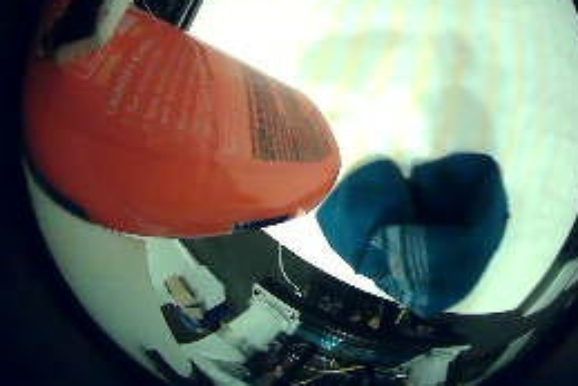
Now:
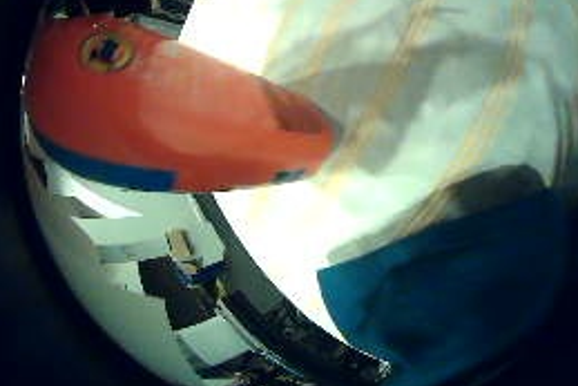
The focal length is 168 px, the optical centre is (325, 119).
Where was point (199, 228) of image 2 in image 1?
[195, 273]
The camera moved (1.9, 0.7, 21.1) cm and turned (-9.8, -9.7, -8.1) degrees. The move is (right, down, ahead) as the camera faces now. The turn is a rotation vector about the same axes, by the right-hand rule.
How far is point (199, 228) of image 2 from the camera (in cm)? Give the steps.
Same point in image 1: (195, 273)
Lens distortion: too large to triangulate
Depth ≈ 191.5 cm
